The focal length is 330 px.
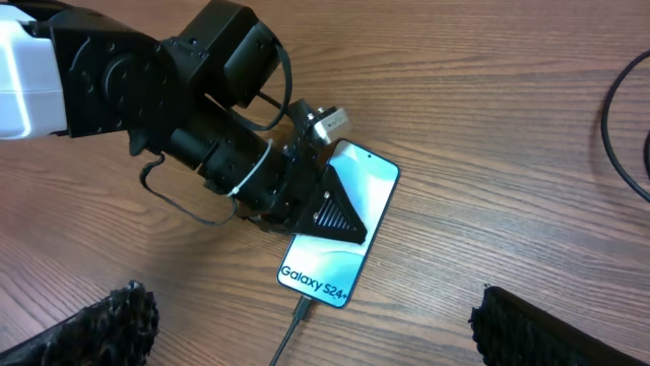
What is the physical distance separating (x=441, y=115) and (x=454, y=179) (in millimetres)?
75

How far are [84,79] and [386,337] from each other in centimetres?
30.0

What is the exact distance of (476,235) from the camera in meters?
0.308

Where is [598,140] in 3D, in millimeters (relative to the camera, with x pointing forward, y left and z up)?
(300, -254, 38)

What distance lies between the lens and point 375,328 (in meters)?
0.311

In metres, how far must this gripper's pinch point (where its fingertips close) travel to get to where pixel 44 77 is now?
0.162

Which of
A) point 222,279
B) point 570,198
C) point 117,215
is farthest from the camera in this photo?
point 117,215

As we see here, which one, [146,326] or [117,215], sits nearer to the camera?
[146,326]

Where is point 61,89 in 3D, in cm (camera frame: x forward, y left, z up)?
(15.6, 12.5, 4.4)

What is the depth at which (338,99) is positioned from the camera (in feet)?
1.352

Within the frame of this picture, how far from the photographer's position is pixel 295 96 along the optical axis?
43.7 centimetres

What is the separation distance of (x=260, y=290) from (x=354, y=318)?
4.30 inches

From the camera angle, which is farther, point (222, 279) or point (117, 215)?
point (117, 215)

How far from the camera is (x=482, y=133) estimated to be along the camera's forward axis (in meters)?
0.337

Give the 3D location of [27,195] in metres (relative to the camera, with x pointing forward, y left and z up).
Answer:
(0.568, 0.512, -0.024)

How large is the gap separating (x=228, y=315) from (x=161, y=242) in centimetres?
14.3

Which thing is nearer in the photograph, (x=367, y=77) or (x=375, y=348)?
(x=375, y=348)

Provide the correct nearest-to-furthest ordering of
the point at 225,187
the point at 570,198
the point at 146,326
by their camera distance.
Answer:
the point at 146,326 → the point at 225,187 → the point at 570,198

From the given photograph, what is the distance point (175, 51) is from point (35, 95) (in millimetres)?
100

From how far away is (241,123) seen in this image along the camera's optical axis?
10.78 inches

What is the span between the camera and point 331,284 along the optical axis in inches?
12.85

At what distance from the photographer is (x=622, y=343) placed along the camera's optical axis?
0.250m

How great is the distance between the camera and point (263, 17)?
1.675ft

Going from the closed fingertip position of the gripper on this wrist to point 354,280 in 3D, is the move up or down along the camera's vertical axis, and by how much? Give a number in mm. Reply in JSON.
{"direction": "down", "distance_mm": 63}

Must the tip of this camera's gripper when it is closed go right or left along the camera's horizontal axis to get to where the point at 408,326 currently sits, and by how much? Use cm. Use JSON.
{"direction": "right", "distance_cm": 8.0}

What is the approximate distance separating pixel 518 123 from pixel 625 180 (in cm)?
9.8

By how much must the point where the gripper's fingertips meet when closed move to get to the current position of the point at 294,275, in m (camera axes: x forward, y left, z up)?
(0.238, 0.028, -0.059)
